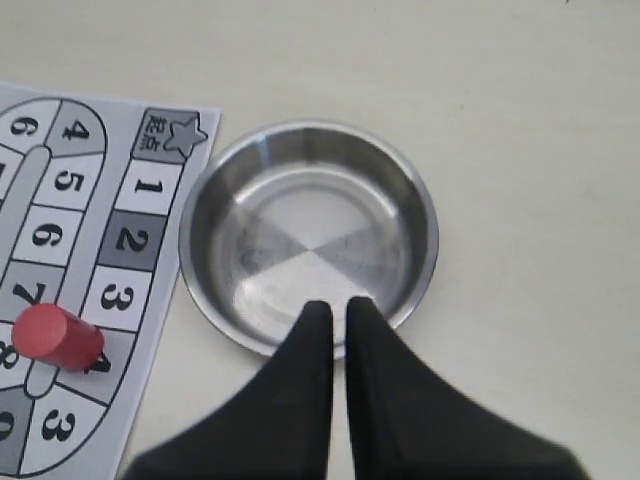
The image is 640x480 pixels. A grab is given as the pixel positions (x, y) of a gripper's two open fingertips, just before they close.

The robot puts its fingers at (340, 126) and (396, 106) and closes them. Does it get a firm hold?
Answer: No

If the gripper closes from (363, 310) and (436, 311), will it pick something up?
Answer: No

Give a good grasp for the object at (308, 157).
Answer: [[173, 244], [227, 240]]

